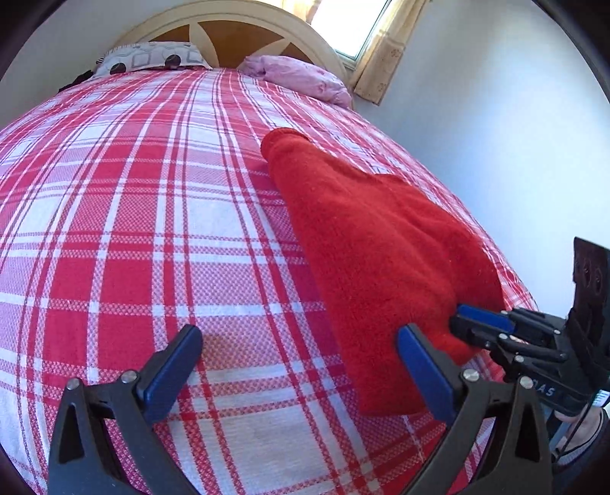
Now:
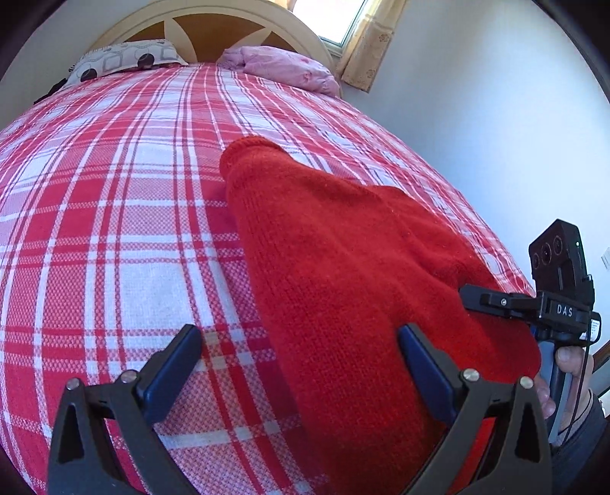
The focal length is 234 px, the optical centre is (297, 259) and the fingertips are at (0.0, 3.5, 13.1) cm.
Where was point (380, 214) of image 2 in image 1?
[380, 190]
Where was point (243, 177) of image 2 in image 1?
[281, 153]
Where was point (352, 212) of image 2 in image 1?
[361, 186]
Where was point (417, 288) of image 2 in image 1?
[411, 238]
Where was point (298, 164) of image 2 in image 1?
[321, 150]
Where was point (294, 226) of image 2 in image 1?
[322, 187]
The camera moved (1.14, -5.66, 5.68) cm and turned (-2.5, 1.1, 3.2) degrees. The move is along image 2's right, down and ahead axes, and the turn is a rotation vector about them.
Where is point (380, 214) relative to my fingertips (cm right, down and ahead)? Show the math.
In image 1: (380, 190)
Lens distortion: too large to triangulate
Estimated depth ≈ 19.0 cm
Right of the camera ≈ 7.2 cm
Down from the camera ≈ -3.8 cm
From the fingertips = (right, down, depth) - fingertips = (7.2, -3.8, 19.0) - (0.0, 3.5, 13.1) = (7.2, -7.3, 5.9) cm
Between the fingers? no
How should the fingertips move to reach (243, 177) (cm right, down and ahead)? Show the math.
In image 1: (281, 153)
Lens distortion: too large to triangulate
Estimated depth ≈ 14.7 cm
Right of the camera ≈ -3.7 cm
Down from the camera ≈ -5.5 cm
From the fingertips = (right, down, depth) - fingertips = (-3.7, -5.5, 14.7) - (0.0, 3.5, 13.1) = (-3.7, -9.0, 1.6) cm
Between the fingers? no
